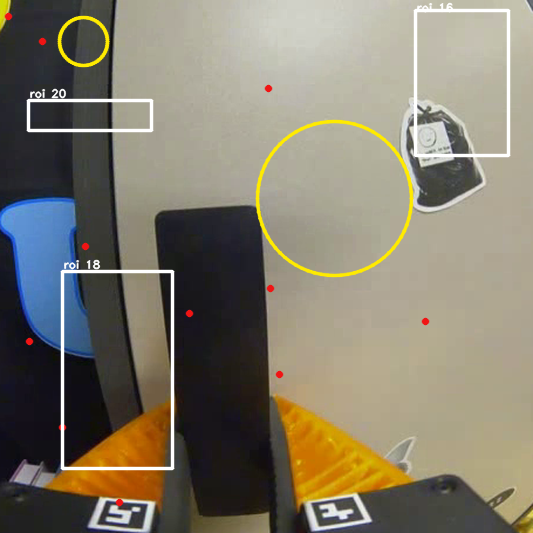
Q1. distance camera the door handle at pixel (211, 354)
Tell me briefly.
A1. Roughly 10.4 centimeters.

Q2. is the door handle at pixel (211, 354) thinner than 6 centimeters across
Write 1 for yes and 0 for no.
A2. 1

